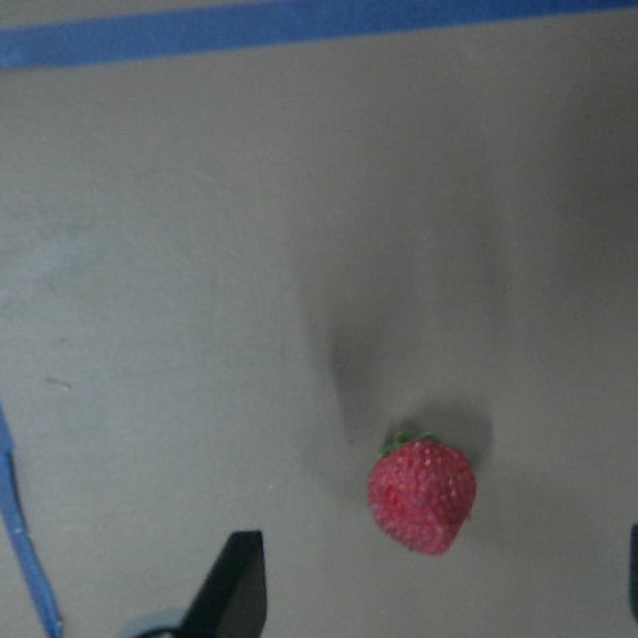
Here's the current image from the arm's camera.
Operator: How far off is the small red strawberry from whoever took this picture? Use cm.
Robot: 16.9 centimeters
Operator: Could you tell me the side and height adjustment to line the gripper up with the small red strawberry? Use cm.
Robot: left: 0.5 centimeters and up: 1.2 centimeters
